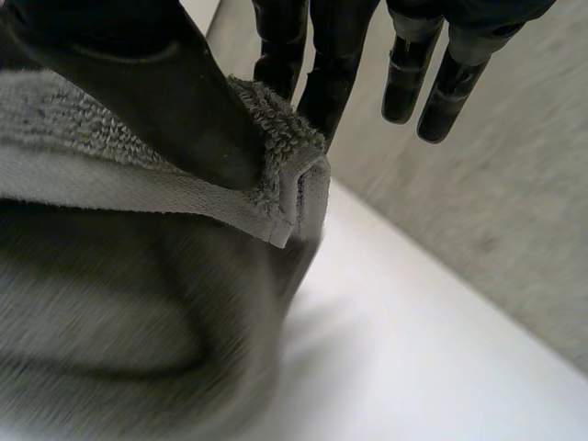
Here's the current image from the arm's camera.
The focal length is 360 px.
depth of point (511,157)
21.5 inches
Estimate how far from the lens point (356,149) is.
27.1 inches
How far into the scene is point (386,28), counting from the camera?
25.3 inches
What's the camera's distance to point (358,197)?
27.2 inches
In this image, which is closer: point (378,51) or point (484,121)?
point (484,121)
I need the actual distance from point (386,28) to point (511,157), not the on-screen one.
12.3 inches
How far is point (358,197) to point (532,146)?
11.3 inches
